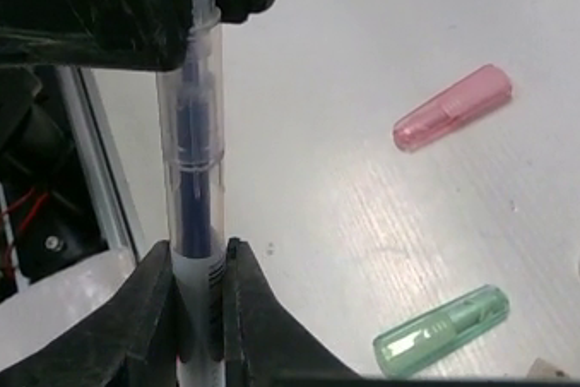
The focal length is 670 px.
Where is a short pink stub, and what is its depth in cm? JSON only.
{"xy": [485, 89], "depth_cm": 45.3}
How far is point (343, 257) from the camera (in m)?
0.445
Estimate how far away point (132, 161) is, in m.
0.525
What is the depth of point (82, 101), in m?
0.558
